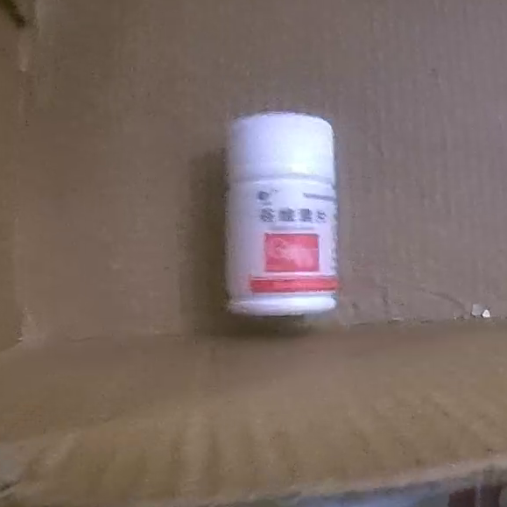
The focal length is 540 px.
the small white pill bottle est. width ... 25 millimeters.
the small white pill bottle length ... 49 millimeters.
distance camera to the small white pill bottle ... 121 millimeters.
